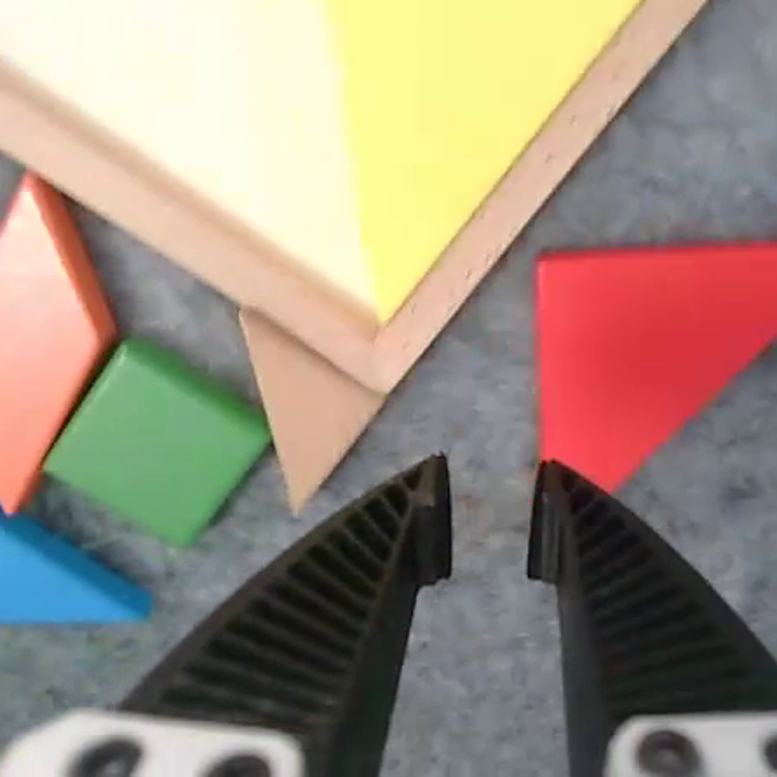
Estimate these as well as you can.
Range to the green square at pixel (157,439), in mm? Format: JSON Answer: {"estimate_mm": 168}
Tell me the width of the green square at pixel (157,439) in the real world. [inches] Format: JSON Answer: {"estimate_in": 1.4}
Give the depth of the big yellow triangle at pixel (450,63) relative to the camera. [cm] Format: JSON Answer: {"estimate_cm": 14.7}
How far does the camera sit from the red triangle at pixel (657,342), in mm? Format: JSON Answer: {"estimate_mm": 167}
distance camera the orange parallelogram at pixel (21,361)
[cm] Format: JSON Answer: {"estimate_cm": 16.0}
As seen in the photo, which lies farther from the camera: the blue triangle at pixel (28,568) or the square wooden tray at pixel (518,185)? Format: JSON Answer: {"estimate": "blue triangle"}
